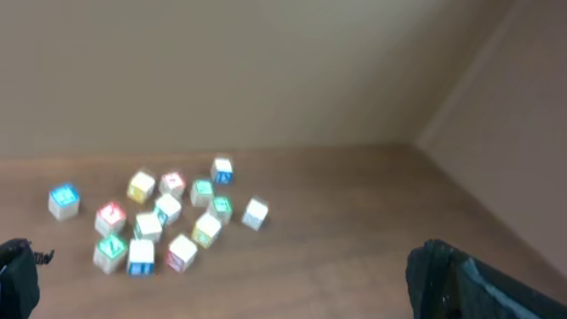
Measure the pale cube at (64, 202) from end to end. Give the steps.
Real span ≈ 4.6 cm
Edges: (64, 185), (64, 219)
Span in the image = 219 − 185 = 34 px
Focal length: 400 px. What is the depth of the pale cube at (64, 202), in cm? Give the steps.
Depth = focal length × real span ÷ span in the image = 400 × 4.6 ÷ 34 = 54.1 cm
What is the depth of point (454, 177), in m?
1.011
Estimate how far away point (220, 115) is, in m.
0.743
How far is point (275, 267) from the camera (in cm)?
58.9
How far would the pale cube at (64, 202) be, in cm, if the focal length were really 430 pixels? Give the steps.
Depth = focal length × real span ÷ span in the image = 430 × 4.6 ÷ 34 = 58.2 cm
